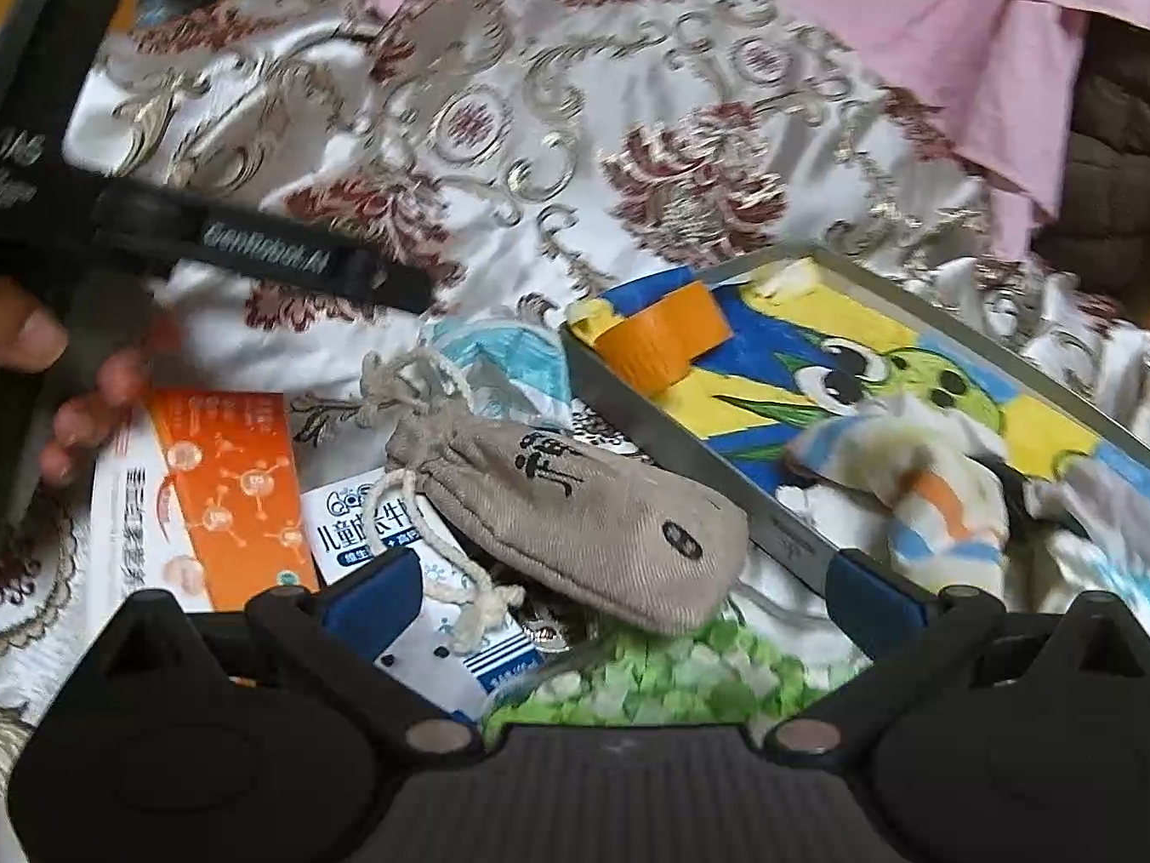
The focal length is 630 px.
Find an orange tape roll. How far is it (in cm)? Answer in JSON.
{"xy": [660, 334], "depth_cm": 30.6}
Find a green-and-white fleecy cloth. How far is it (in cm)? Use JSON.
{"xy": [686, 670], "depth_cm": 17.5}
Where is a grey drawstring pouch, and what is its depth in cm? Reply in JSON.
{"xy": [583, 517], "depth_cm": 19.1}
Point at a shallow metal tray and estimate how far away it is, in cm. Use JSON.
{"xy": [660, 423], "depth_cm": 28.4}
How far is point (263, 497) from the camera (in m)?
0.18
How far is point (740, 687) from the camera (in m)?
0.17
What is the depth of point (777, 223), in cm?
50.3
